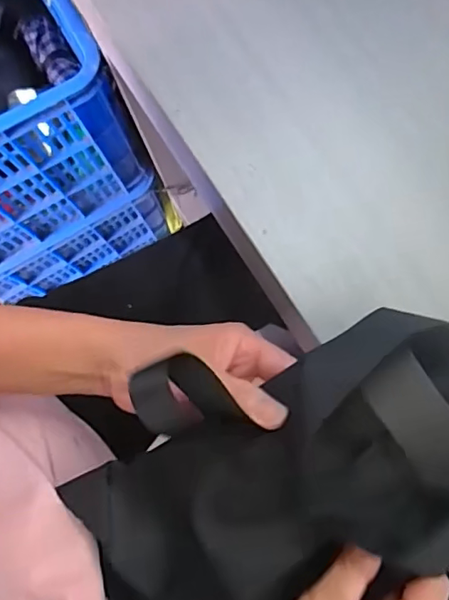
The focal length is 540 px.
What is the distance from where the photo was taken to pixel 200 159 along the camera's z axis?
1.397 feet

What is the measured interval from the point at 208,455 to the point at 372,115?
0.958 ft

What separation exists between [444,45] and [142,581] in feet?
1.45

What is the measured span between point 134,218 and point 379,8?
0.63 m

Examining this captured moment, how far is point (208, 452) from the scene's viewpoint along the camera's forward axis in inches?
13.40

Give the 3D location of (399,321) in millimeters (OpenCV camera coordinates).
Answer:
(102, 12, 301)

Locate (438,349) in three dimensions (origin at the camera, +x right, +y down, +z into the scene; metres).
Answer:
(0.119, 0.027, 0.289)

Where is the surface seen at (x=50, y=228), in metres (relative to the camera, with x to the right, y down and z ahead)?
(-0.273, -0.117, 0.878)

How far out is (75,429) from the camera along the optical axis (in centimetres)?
43.4

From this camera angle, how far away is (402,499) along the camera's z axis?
301 mm

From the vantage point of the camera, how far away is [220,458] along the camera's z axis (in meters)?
0.34

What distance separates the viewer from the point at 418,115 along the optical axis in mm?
417

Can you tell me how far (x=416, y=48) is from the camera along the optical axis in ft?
1.40

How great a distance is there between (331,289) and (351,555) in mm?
179

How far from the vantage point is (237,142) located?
42.5 cm

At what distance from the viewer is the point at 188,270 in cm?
55.1
